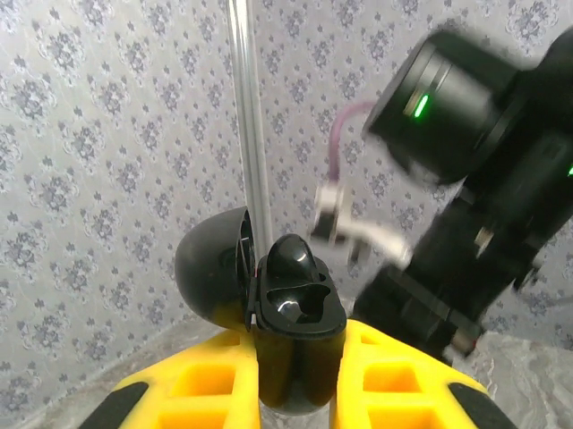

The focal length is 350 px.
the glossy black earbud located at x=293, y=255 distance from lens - 0.09 metres
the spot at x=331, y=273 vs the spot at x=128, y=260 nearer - The spot at x=128, y=260
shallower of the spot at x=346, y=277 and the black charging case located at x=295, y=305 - The black charging case located at x=295, y=305
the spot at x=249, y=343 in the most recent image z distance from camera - 0.08 metres
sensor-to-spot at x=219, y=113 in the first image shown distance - 0.76 metres
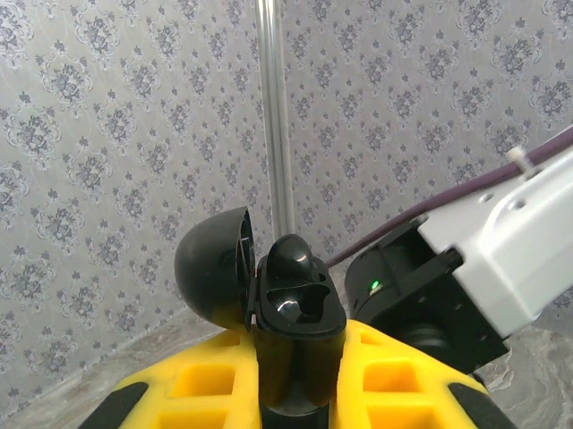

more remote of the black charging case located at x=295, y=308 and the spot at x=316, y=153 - The spot at x=316, y=153
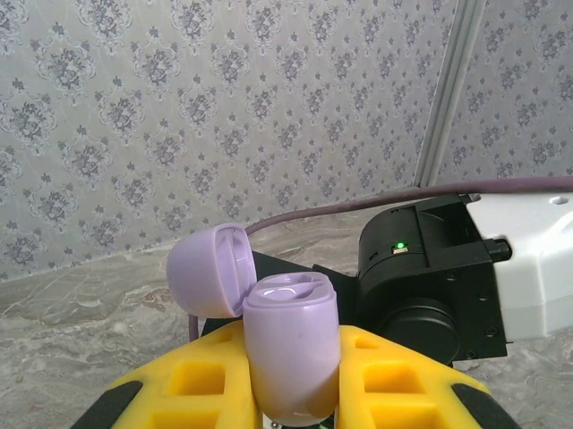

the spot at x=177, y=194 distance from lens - 0.63 metres
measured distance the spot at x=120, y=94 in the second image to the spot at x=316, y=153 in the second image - 0.42 metres
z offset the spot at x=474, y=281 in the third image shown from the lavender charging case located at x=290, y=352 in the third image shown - 0.08 metres
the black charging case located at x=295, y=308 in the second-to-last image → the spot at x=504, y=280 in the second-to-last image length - 0.12 metres
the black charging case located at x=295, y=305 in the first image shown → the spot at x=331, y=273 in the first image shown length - 0.76 metres
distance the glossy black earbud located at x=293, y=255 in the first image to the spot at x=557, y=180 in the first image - 0.16 metres
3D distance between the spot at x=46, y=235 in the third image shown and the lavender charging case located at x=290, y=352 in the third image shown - 0.61 metres
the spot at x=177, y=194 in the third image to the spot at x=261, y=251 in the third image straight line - 0.18 metres
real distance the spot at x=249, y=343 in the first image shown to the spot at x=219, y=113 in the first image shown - 0.74 metres
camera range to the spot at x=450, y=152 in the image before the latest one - 0.64 metres
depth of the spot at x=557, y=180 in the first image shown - 0.18 metres
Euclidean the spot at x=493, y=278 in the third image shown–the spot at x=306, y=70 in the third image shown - 0.58 metres
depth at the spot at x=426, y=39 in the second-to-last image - 0.61 metres
